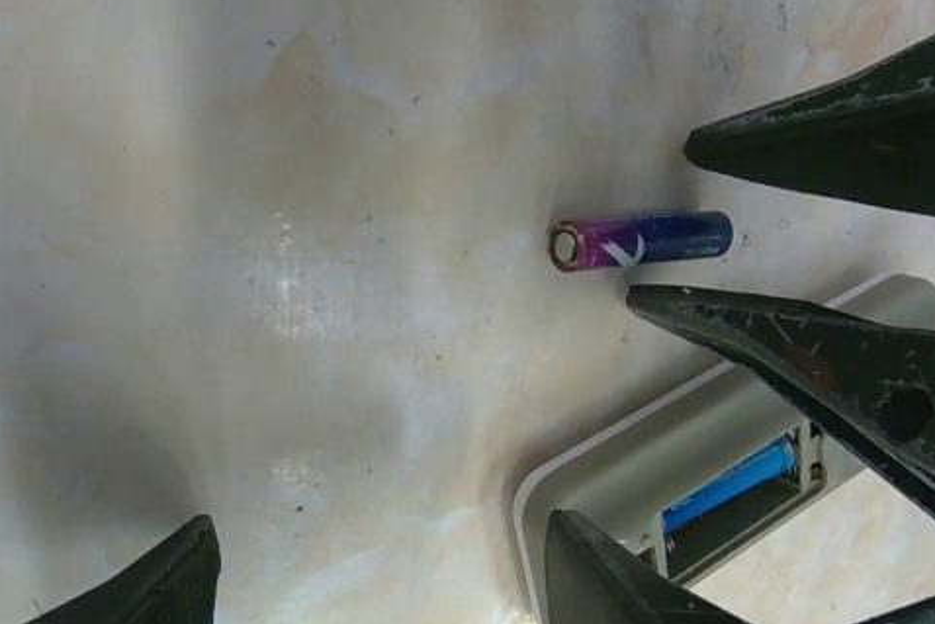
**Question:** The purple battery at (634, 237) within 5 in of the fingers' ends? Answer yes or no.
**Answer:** yes

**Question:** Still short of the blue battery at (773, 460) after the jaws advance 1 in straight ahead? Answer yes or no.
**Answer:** yes

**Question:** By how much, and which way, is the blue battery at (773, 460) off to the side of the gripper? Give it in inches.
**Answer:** right: 3.6 in

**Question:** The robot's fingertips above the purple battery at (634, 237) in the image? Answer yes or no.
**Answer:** no

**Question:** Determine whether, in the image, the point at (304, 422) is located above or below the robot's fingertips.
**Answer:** above

